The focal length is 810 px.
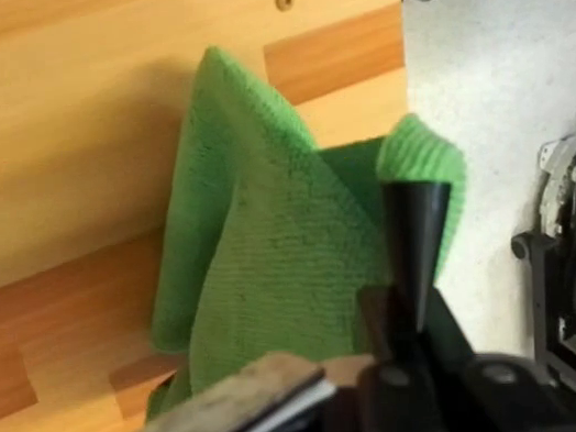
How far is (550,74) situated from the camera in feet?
3.880

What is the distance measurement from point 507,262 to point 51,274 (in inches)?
42.32

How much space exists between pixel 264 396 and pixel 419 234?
47 mm

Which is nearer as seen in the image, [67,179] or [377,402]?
[377,402]

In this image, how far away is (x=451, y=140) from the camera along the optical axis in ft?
3.768

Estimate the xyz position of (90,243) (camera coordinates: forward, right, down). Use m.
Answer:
(0.322, -0.079, 0.011)

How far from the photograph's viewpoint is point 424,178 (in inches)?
5.94

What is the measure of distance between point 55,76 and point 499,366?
0.693 feet

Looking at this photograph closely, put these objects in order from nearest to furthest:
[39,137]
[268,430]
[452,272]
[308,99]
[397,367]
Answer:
[268,430], [397,367], [39,137], [308,99], [452,272]

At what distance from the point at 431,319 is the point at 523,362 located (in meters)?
0.021

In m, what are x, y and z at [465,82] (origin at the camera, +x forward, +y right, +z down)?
(1.121, 0.243, -0.182)

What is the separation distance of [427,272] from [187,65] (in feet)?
0.614

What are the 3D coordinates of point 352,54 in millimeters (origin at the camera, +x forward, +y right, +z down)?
(340, 27, -67)

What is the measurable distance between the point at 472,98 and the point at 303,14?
33.66 inches

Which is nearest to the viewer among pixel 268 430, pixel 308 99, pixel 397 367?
pixel 268 430

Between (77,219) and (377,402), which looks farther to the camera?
(77,219)

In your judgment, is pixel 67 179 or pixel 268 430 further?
pixel 67 179

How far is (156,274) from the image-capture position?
34.0cm

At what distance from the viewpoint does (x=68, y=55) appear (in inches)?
11.40

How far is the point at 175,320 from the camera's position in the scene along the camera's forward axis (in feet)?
1.033

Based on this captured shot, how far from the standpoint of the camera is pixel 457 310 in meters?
1.291

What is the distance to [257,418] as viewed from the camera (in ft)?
0.368

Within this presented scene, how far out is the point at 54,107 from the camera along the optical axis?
294 millimetres
